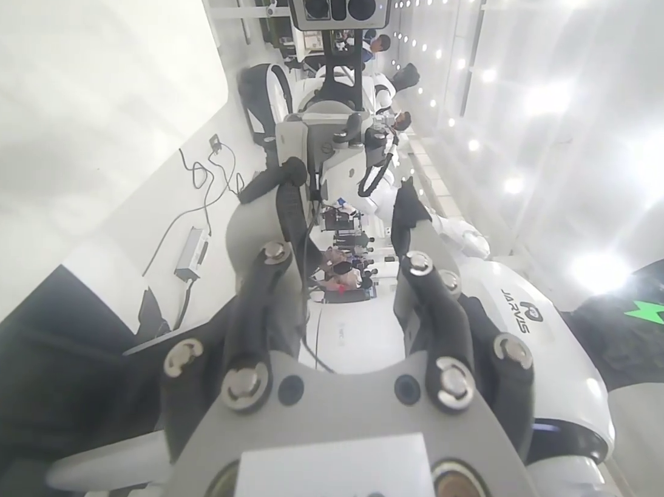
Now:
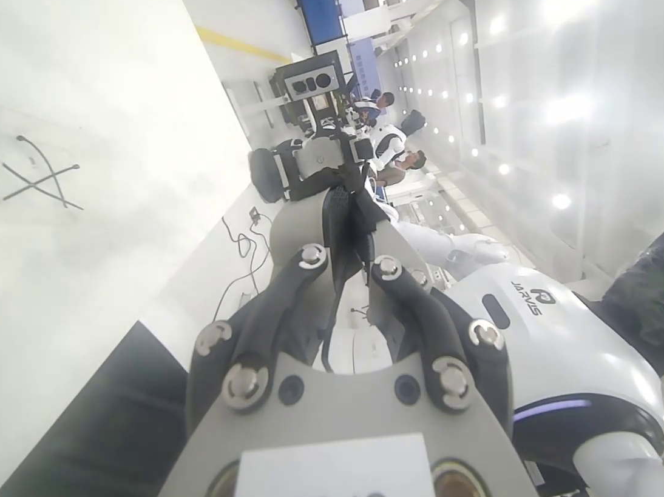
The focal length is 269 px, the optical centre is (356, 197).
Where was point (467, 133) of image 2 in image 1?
[449, 101]
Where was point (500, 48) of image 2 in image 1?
[505, 16]
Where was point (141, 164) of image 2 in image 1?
[44, 62]
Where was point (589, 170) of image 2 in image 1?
[548, 164]
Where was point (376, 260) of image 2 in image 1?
moved
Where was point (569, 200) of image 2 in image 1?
[520, 187]
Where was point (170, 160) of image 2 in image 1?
[99, 64]
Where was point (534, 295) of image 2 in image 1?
[523, 309]
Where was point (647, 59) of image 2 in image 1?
[635, 68]
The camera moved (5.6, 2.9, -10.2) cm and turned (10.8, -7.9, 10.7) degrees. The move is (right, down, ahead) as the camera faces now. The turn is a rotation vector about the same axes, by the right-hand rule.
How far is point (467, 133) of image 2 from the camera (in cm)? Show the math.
Same point in image 1: (449, 101)
Lens distortion: small
Without the rotation = (449, 101) rotated by (-10.8, 7.9, -10.7) degrees = (471, 133)
Parallax in x = 471 - 467 = 4 px, too small to triangulate
Depth by eye ≈ 613.1 cm
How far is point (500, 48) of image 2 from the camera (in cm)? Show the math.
Same point in image 1: (505, 16)
Lens distortion: small
Without the rotation = (505, 16) rotated by (-10.8, 7.9, -10.7) degrees = (505, 46)
Parallax in x = 505 - 500 = 5 px, too small to triangulate
Depth by eye ≈ 469.5 cm
